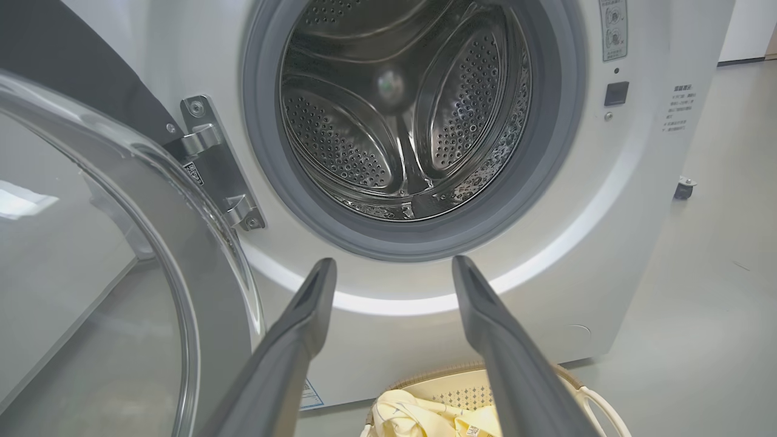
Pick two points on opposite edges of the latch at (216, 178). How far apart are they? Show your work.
Real span: about 12.5 cm
Endpoints: (182, 100), (237, 224)
Span in the image = sqrt((237 - 182)^2 + (224 - 100)^2) = 136 px
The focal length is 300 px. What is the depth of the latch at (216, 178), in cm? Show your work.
Distance from the camera = focal length * real span / span in the image = 300 * 12.5 / 136 = 27.6 cm
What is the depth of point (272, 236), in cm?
35.2
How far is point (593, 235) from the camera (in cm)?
36.2
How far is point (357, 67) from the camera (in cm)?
55.3
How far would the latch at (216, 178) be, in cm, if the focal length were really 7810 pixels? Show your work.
Distance from the camera = focal length * real span / span in the image = 7810 * 12.5 / 136 = 717.8 cm
